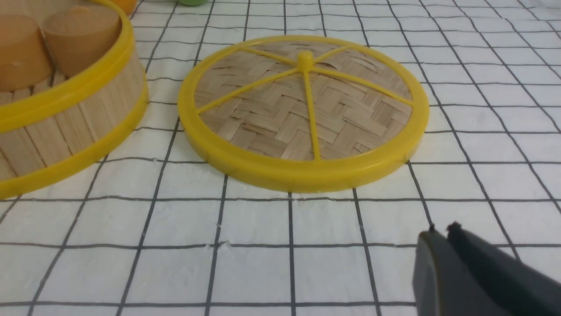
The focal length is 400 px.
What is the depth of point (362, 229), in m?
0.275
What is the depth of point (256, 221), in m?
0.281
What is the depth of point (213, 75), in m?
0.375
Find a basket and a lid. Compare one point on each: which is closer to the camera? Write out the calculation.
Basket: at (65, 119), depth ≈ 28.6 cm
Lid: at (302, 105), depth ≈ 33.2 cm
Depths: 28.6 < 33.2
Answer: basket
